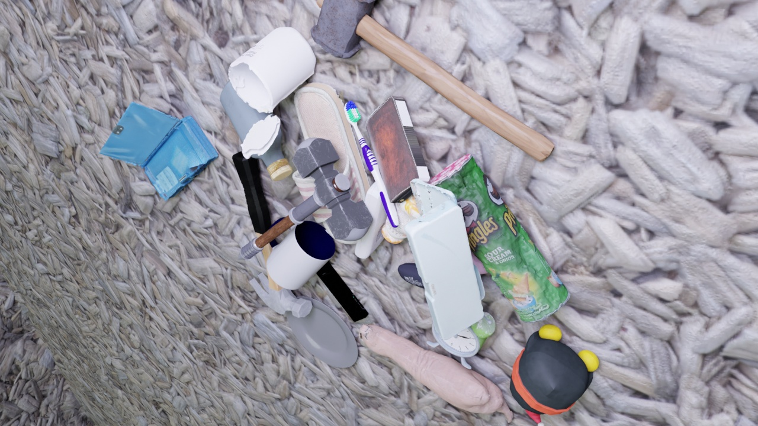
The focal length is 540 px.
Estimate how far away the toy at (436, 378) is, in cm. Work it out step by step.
Opposite edges: (358, 329), (513, 415)
Actual size across the view ≈ 29.6 cm
Apparent size = √((513 − 358)² + (415 − 329)²) = 177 px
Depth = focal length × actual size / apparent size = 540 × 29.6 / 177 = 90.3 cm
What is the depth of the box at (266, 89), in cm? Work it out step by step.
Opposite edges: (307, 41), (242, 152)
Actual size across the view ≈ 17.0 cm
Apparent size = √((307 − 242)² + (152 − 41)²) = 129 px
Depth = focal length × actual size / apparent size = 540 × 17.0 / 129 = 71.2 cm
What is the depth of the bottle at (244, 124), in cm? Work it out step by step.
Opposite edges: (223, 88), (291, 173)
Actual size across the view ≈ 16.5 cm
Apparent size = √((291 − 223)² + (173 − 88)²) = 109 px
Depth = focal length × actual size / apparent size = 540 × 16.5 / 109 = 81.7 cm
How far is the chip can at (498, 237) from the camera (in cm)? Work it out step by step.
Opposite edges: (446, 166), (551, 315)
Actual size across the view ≈ 22.8 cm
Apparent size = √((551 − 446)² + (315 − 166)²) = 182 px
Depth = focal length × actual size / apparent size = 540 × 22.8 / 182 = 67.6 cm
